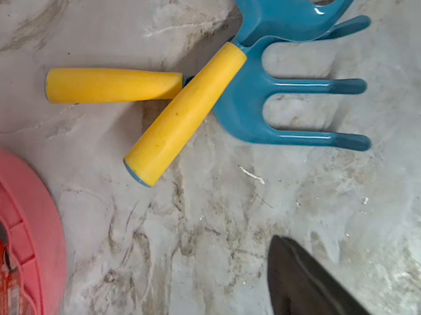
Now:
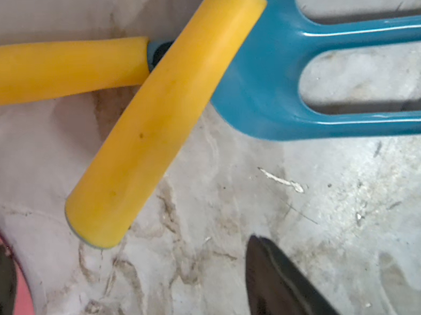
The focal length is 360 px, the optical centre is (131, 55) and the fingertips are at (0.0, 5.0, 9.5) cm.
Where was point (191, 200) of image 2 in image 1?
[194, 186]
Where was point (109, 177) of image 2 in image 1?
[156, 136]
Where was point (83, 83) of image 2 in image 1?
[142, 94]
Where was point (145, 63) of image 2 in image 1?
[180, 85]
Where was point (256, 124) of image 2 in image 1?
[239, 132]
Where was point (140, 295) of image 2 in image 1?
[149, 264]
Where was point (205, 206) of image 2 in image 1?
[203, 191]
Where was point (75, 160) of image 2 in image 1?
[122, 151]
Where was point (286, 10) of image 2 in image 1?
[257, 67]
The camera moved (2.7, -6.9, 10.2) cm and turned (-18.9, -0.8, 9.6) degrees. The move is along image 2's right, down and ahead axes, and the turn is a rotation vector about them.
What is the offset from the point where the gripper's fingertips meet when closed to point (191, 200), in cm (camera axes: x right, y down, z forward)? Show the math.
Match in image 1: (194, 186)
Lens distortion: small
Without the rotation = (194, 186) rotated by (18.9, 0.8, -9.6) degrees = (206, 51)
Parallax in y = 51 - 200 = -149 px
Pixels from centre = 51 - 55 = -4 px
Depth = (focal length · move down - pixels from centre · move ahead) / parallax = (360 · (-6.9) - (-4) · 10.2) / (-149) = (-2484 - (-40.8)) / (-149) = -2443.2 / (-149) = 16.4 cm
Right of the camera ≈ 2.7 cm
Down from the camera ≈ 6.2 cm
From the fingertips = (right, down, depth) - fingertips = (2.7, 6.2, 16.4) - (0.0, 5.0, 9.5) = (2.7, 1.2, 6.9) cm
Between the fingers? no
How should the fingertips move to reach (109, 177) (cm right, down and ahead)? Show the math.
Match in image 1: (156, 136)
Lens distortion: small
Without the rotation = (156, 136) rotated by (18.9, 0.8, -9.6) degrees = (164, 11)
Parallax in y = 11 - 177 = -166 px
Pixels from centre = 11 - 55 = -44 px
Depth = (focal length · move down - pixels from centre · move ahead) / parallax = (360 · (-6.9) - (-44) · 10.2) / (-166) = (-2484 - (-448.8)) / (-166) = -2035.2 / (-166) = 12.3 cm
Right of the camera ≈ -0.7 cm
Down from the camera ≈ 3.9 cm
From the fingertips = (right, down, depth) - fingertips = (-0.7, 3.9, 12.3) - (0.0, 5.0, 9.5) = (-0.7, -1.1, 2.8) cm
Between the fingers? no
